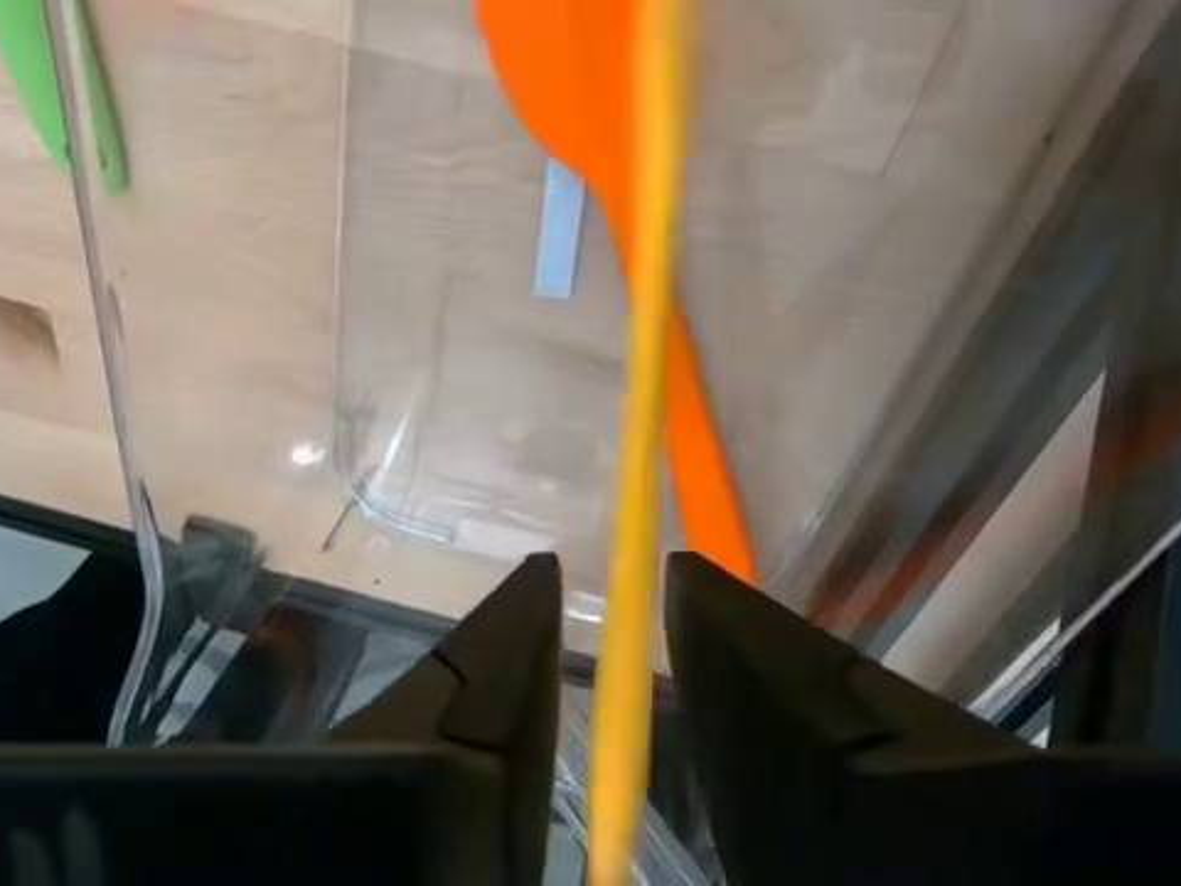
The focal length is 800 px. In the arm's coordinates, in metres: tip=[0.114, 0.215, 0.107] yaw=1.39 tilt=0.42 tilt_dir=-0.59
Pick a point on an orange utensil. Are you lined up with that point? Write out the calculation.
Orange utensil: at (559, 40)
Spot straight below the gripper: (658, 231)
Error right in the picture ≈ -0.026 m
Error up in the picture ≈ 0.040 m
Picture right, in the arm's axes = (cos(yaw), sin(yaw)) = (cos(1.39), sin(1.39)) = (0.180, 0.984)
Picture up, in the arm's axes = (-sin(yaw), cos(yaw)) = (-0.984, 0.180)
Move = error right × picture right + error up × picture up = -0.026 × (0.180, 0.984) + 0.040 × (-0.984, 0.180) = (-0.044, -0.018) m
New position = tip + move = (0.114, 0.215) + (-0.044, -0.018) = (0.070, 0.197) m
Distance to move = √((-0.044)² + (-0.018)²) = 0.048 m
Lined up (within 0.02 m)? 0.048 ≥ 0.02, so no
